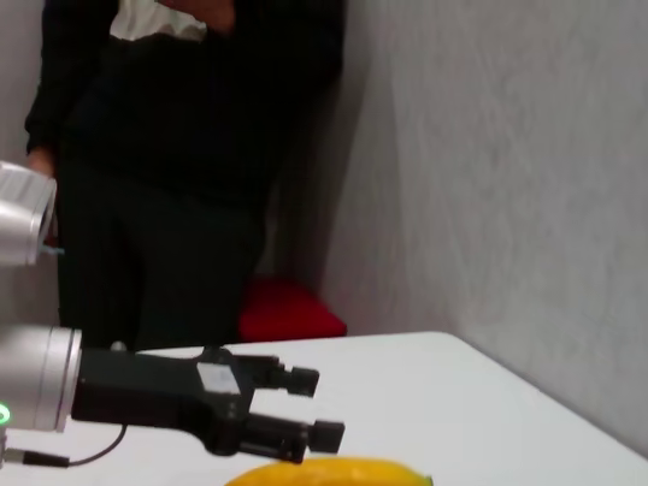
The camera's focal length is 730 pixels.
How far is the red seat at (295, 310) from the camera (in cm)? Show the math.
Real size ≈ 16.8 cm
Opposite edges: (242, 310), (328, 310)
Size in pixels = 328 - 242 = 86 px
Depth = focal length · real size / size in pixels = 730 · 16.8 / 86 = 142.6 cm
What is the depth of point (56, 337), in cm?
39.0
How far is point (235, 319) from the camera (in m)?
1.389
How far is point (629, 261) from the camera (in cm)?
72.0
